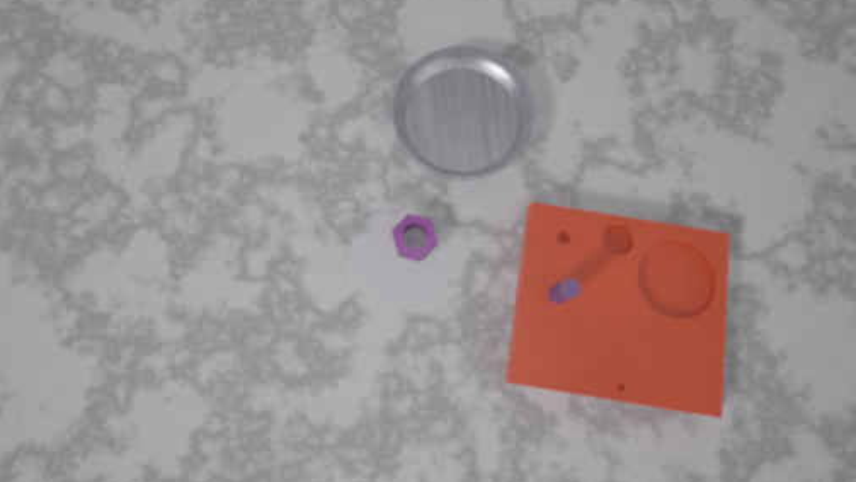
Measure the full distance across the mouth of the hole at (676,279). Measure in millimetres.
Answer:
49
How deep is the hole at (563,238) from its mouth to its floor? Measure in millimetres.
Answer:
6
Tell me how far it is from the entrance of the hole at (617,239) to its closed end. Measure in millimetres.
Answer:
8
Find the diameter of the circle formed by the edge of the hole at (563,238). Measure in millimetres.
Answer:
8
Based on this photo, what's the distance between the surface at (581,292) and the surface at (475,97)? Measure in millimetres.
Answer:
149
